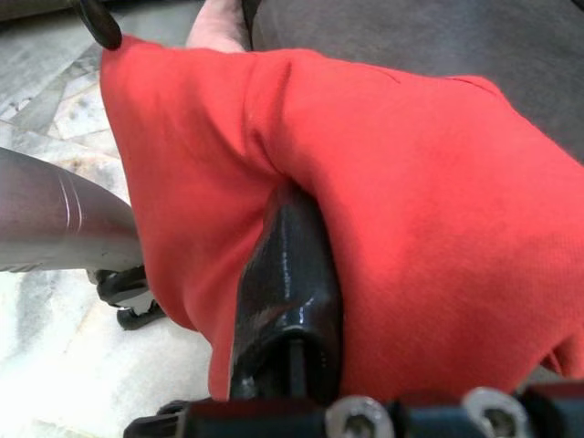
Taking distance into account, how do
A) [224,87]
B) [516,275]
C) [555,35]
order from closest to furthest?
[516,275] → [224,87] → [555,35]

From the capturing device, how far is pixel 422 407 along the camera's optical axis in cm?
6.0

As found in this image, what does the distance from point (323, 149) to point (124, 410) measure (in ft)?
2.65

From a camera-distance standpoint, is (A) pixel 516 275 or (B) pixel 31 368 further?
(B) pixel 31 368

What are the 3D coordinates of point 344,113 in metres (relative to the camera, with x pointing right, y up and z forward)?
(0.011, 0.020, 0.073)

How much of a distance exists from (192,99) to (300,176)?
0.06 metres

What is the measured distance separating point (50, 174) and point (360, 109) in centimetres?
32.1

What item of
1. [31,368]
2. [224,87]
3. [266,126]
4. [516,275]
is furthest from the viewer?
[31,368]

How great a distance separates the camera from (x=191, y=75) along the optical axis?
0.411 feet

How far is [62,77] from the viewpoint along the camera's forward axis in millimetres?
984

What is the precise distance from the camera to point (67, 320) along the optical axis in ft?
2.48

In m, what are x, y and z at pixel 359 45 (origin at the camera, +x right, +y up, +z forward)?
(0.104, 0.255, 0.561)

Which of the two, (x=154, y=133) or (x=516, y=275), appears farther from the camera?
(x=154, y=133)

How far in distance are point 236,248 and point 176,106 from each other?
0.175 feet

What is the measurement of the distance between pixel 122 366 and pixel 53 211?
548 millimetres

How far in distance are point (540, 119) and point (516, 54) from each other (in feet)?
0.41

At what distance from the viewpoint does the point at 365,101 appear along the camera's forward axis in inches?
2.96

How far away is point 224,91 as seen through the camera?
109 millimetres

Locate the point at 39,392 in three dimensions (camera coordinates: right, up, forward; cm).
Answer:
(-48.8, -35.2, 70.6)

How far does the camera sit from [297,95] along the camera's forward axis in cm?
8.4

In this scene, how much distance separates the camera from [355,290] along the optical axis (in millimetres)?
55

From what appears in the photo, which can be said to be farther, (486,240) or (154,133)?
(154,133)

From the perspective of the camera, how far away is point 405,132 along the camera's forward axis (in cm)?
6.8
